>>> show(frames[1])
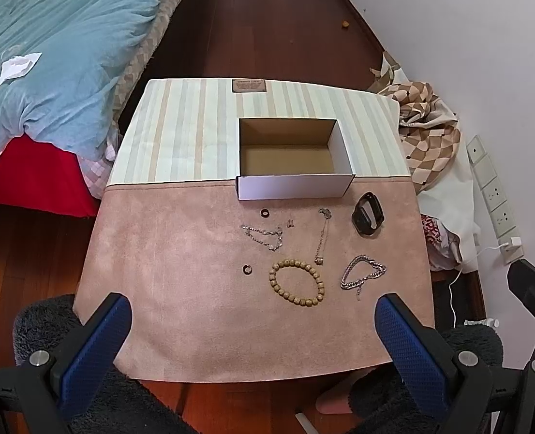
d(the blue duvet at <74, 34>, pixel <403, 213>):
31 in
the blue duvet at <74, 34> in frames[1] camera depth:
18 in
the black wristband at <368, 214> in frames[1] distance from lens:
19 in
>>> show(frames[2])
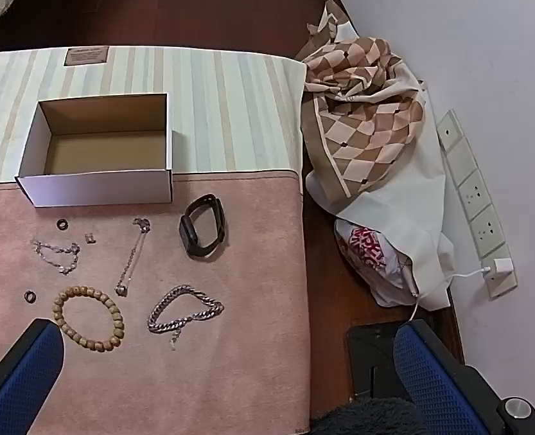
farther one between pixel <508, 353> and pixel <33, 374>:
Pixel <508, 353>
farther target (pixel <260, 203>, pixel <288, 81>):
Pixel <288, 81>
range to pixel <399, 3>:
40 in
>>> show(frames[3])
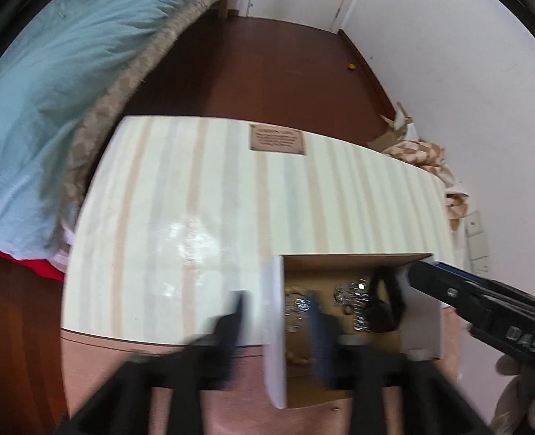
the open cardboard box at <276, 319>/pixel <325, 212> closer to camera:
The open cardboard box at <276, 319>
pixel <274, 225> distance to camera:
10 in
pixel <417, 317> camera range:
8 in
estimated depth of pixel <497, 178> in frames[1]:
29 in
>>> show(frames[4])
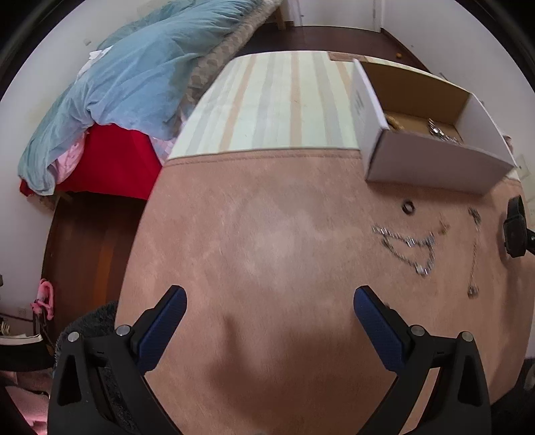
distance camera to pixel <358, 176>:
7 in
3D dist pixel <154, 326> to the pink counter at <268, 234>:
5 in
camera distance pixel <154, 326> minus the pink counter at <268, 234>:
-4 in
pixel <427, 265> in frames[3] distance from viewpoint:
5 in
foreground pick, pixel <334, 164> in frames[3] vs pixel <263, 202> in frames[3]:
Pixel <263, 202> in frames[3]
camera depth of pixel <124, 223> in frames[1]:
18 in
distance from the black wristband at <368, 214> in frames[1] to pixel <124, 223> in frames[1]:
16 in
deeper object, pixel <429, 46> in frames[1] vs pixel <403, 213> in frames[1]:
Pixel <429, 46> in frames[1]
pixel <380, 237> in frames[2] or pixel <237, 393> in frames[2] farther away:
Pixel <380, 237> in frames[2]
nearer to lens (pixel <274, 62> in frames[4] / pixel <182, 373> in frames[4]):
Pixel <182, 373> in frames[4]
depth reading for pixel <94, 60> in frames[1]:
18 in
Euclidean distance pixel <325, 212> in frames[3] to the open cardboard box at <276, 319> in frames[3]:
6 in
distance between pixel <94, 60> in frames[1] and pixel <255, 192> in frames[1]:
17 in
